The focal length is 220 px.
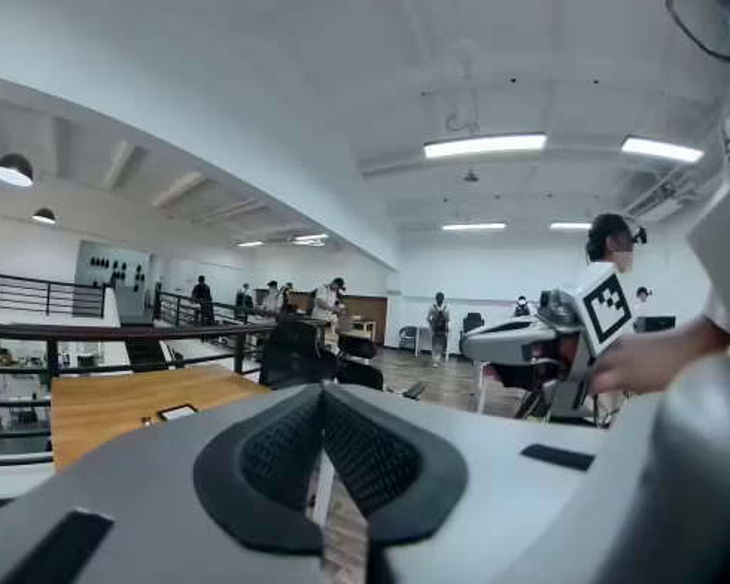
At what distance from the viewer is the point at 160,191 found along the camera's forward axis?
3504 millimetres

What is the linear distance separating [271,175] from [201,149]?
74.3 centimetres

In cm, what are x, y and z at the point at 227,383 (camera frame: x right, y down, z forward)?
(-74.5, 52.8, 105.6)

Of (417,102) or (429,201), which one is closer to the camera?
(417,102)

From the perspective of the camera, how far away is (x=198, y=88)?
0.96 meters

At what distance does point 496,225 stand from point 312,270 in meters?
4.84

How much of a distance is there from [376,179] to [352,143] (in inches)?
36.93

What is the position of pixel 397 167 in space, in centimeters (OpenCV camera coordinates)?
(57.0, -198.8, 336.0)

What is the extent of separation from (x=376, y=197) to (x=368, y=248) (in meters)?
1.16

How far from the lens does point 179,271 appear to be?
4711 millimetres

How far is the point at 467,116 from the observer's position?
1.83m

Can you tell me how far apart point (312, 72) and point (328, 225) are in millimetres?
1847

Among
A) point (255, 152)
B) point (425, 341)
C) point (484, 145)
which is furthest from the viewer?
point (425, 341)

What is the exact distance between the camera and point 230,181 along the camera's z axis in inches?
58.67

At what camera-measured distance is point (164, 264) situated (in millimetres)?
4638

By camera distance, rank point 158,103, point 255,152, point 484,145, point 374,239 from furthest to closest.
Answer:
point 374,239, point 484,145, point 255,152, point 158,103

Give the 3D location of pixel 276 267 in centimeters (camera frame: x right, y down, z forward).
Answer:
(-258.5, -71.9, 620.2)

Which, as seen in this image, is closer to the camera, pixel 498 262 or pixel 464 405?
pixel 464 405

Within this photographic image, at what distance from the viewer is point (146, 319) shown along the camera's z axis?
4349 millimetres

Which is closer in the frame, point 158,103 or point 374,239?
point 158,103

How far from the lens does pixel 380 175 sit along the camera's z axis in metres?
3.59

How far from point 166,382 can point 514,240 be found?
22.958ft

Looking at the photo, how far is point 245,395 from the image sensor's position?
0.98 metres
